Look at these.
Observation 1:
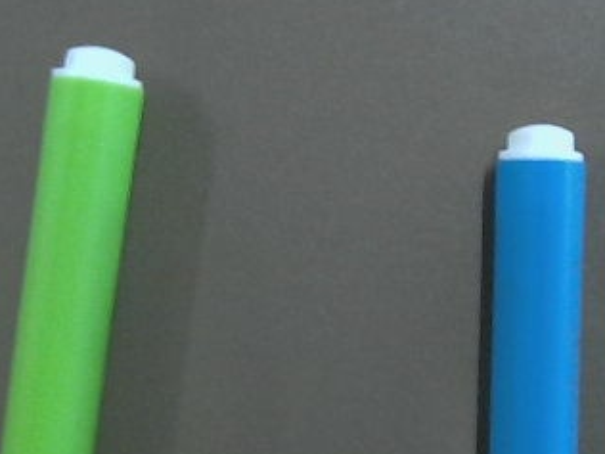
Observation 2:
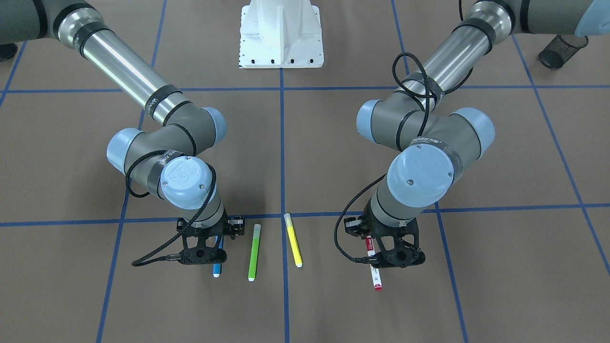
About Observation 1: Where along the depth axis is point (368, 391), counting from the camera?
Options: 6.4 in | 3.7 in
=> 6.4 in
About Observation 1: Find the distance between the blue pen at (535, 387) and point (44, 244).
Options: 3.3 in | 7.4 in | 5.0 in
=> 3.3 in
